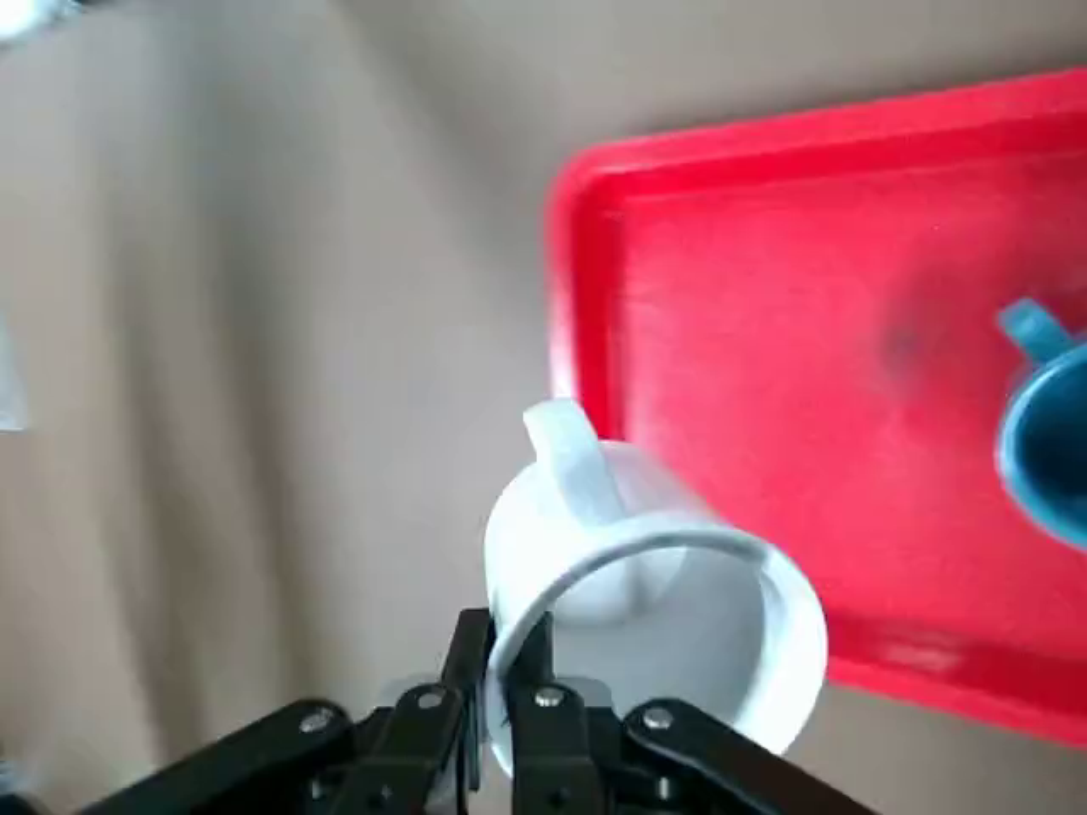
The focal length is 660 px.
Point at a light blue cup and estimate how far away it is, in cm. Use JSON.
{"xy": [1043, 428], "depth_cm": 26.8}
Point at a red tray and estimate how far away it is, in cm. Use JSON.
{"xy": [783, 287], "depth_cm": 31.9}
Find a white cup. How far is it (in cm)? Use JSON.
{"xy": [670, 601], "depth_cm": 18.9}
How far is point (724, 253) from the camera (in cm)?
33.0
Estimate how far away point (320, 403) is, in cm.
52.6
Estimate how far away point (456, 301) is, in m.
0.430
